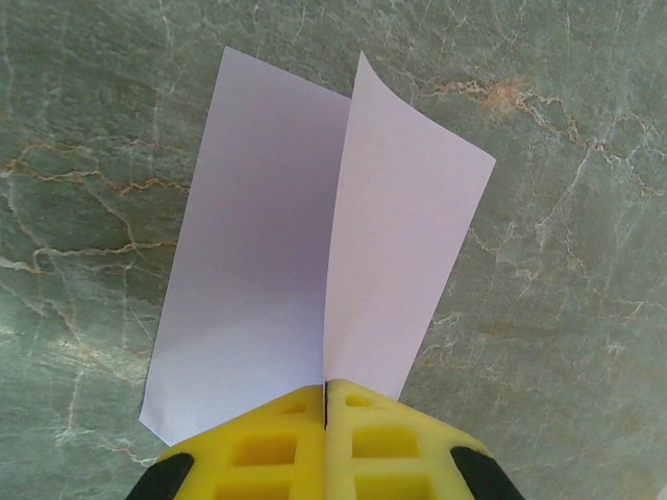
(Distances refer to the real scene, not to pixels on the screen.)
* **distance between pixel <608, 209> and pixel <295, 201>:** 16.6 centimetres
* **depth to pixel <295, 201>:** 11.2 centimetres
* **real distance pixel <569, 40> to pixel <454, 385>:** 14.4 centimetres
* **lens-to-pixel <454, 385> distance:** 18.5 centimetres
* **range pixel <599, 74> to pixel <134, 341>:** 18.8 centimetres
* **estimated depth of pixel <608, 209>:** 19.5 centimetres
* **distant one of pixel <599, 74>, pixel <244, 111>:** pixel <599, 74>
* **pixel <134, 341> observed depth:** 10.6 centimetres
